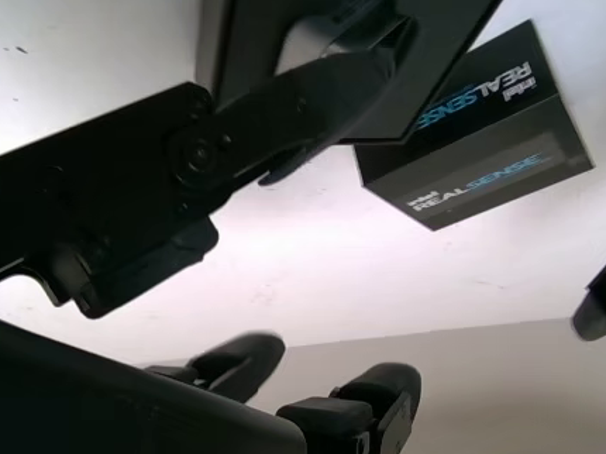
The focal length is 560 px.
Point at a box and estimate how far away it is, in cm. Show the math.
Pixel: (498, 137)
Edges: (362, 179), (559, 95)
Span in the image = sqrt((559 - 362)^2 + (179 - 95)^2) = 214 px
Real span: about 8.9 cm
Distance = focal length * real span / span in the image = 560 * 8.9 / 214 = 23.3 cm
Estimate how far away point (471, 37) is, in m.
0.18
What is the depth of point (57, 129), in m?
0.26
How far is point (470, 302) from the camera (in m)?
0.70
